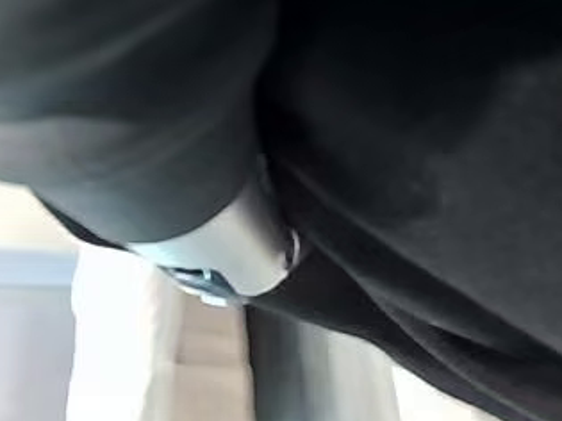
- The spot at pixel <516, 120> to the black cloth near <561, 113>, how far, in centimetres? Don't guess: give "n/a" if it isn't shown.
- approximately 0.6 centimeters
